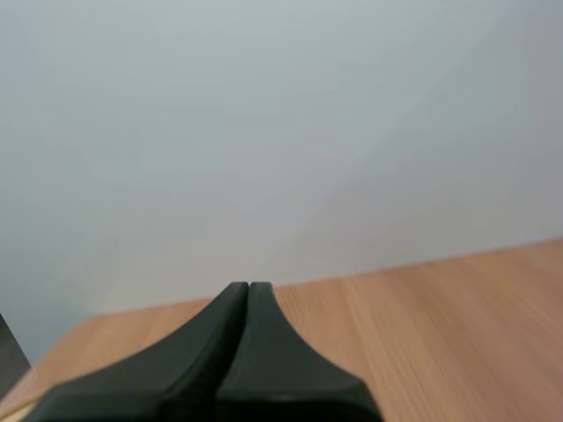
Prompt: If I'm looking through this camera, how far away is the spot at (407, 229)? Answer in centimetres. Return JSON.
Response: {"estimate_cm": 48.0}

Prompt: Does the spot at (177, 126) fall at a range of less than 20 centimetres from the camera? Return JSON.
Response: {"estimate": false}

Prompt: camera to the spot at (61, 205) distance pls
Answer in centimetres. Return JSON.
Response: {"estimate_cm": 46.8}

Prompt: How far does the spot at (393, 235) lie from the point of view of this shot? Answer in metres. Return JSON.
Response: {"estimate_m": 0.482}

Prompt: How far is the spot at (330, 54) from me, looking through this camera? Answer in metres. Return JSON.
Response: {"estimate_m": 0.403}

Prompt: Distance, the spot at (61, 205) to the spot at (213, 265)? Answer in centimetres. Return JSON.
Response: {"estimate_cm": 22.4}

